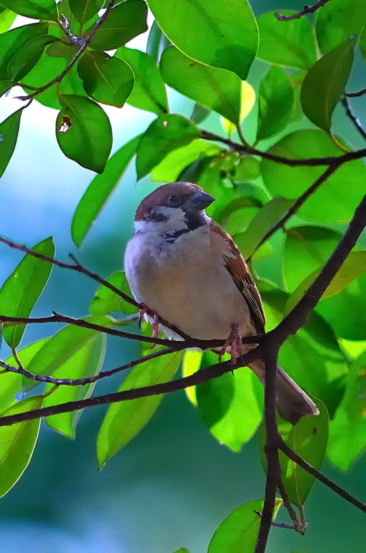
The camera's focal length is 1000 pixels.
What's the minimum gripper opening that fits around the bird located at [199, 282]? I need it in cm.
5.6cm
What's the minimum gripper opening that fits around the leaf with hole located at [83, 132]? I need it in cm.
2.4cm
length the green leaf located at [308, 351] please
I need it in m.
0.065m
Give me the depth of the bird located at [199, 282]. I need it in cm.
48.6cm
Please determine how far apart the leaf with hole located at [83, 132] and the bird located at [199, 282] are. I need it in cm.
10.1cm
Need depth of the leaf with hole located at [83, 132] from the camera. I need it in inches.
16.9in
